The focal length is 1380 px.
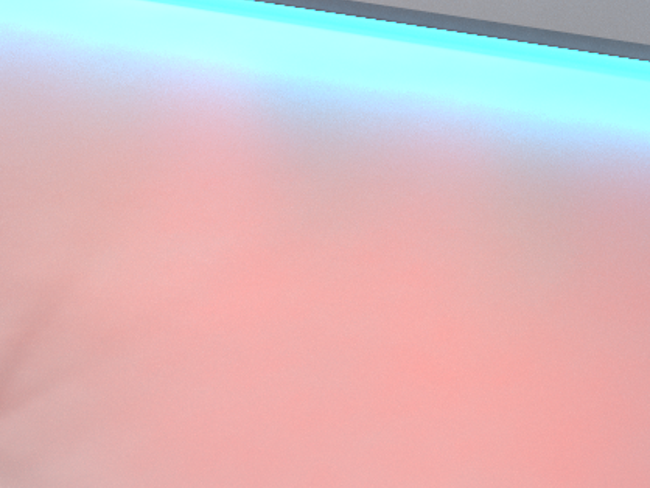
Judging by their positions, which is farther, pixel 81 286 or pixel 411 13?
pixel 411 13

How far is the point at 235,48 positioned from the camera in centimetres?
370

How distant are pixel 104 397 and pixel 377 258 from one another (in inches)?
25.9

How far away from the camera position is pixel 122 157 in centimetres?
292

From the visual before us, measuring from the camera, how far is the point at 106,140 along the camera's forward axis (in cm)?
301

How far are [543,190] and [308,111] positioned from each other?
67 centimetres

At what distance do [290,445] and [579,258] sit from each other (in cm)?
83

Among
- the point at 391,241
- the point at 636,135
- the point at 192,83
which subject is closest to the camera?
the point at 391,241

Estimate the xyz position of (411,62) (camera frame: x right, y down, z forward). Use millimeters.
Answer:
(230, -483, 3647)

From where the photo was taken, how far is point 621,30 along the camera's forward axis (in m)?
3.56

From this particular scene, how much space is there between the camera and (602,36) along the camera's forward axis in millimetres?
3581

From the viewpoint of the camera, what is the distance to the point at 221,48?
369 centimetres

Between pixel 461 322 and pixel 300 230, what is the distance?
442 millimetres

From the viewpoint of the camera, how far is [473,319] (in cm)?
230

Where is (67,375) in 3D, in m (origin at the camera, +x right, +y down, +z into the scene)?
(-0.38, 0.19, 2.08)

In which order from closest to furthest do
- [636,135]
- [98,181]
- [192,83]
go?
[98,181]
[636,135]
[192,83]

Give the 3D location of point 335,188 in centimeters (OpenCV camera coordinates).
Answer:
(2, -11, 280)

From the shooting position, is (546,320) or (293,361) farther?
(546,320)

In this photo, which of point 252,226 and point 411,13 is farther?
point 411,13

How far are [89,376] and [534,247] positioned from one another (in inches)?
35.9

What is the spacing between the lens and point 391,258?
2507 millimetres

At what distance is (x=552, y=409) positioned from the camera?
2.05 m

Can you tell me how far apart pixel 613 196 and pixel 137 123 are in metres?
1.07
